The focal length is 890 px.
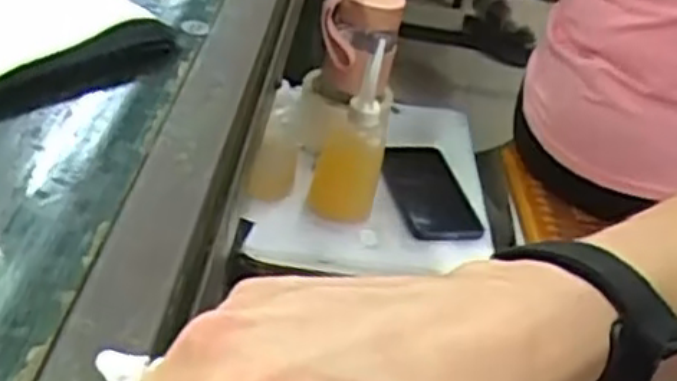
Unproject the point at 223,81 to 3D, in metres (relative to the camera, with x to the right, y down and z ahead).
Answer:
(-0.067, -0.064, 0.521)

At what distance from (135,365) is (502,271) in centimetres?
12.9

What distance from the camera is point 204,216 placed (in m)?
0.414

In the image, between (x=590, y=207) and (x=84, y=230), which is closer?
(x=84, y=230)

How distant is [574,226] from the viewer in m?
1.006

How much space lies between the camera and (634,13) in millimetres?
838

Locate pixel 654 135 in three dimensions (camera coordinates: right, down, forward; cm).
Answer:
(34.9, -6.0, 97.0)

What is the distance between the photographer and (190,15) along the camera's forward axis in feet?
1.977

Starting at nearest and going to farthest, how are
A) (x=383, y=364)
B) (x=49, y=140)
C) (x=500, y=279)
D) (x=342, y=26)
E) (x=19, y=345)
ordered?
(x=383, y=364), (x=500, y=279), (x=19, y=345), (x=49, y=140), (x=342, y=26)

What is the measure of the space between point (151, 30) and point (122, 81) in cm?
4.1

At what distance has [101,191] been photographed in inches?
16.74

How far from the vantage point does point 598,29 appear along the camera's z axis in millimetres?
853

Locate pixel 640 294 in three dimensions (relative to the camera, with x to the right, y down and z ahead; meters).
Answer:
(0.105, 0.036, 0.307)

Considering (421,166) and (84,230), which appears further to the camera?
(421,166)

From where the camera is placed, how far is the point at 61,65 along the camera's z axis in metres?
0.489

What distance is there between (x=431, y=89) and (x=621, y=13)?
1515 mm

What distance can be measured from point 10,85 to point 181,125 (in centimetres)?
9.1

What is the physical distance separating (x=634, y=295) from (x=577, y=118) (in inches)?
25.79

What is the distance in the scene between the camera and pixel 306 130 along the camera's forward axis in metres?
0.953

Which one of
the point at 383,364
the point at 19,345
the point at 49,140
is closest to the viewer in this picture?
the point at 383,364

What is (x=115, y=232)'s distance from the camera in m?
0.405

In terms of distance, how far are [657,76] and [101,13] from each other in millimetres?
525

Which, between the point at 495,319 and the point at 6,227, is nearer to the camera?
the point at 495,319
